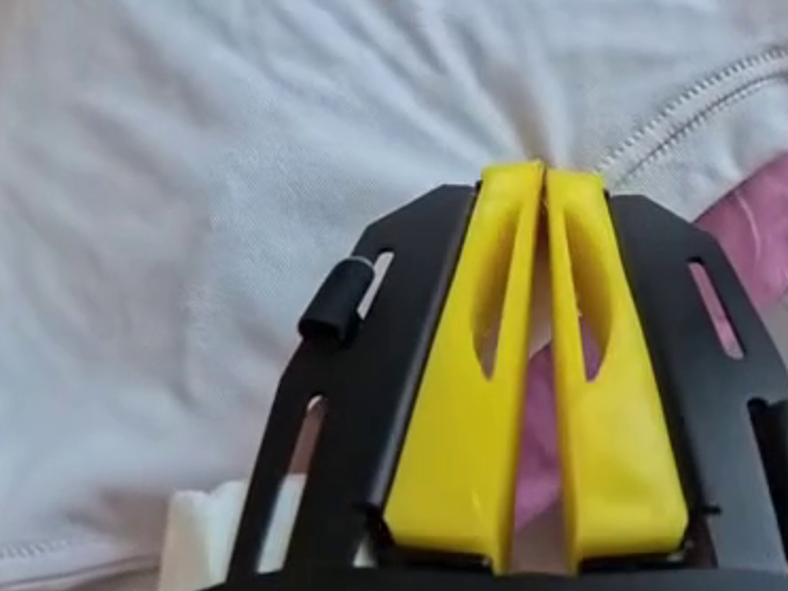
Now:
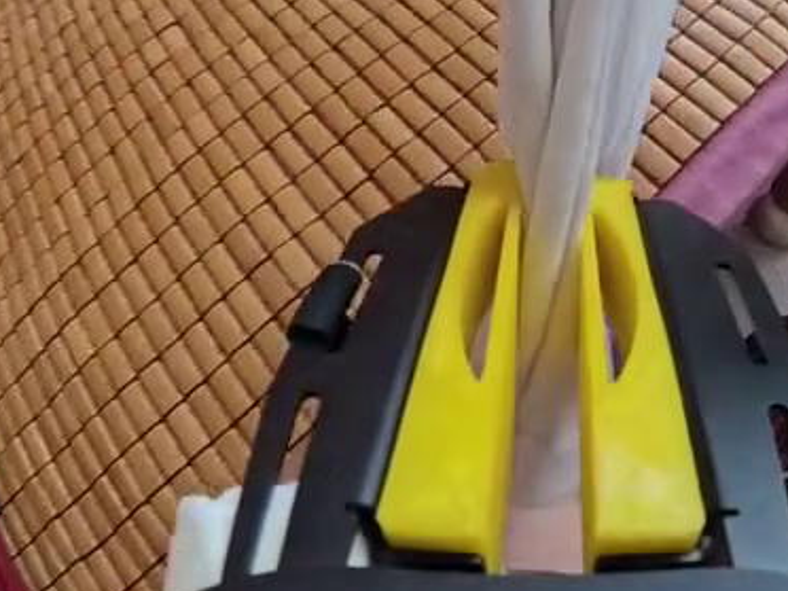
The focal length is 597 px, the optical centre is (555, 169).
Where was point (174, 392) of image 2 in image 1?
out of view
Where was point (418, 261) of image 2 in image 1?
on the gripper
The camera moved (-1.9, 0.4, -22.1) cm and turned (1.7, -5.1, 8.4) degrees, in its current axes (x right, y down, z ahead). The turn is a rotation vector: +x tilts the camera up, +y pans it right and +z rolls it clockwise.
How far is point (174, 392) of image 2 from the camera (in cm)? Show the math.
Same point in image 1: out of view, so can't triangulate
Estimated depth: about 33.5 cm
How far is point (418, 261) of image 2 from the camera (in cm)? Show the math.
Same point in image 1: it moves with the camera, so can't triangulate
Estimated depth: about 9.5 cm
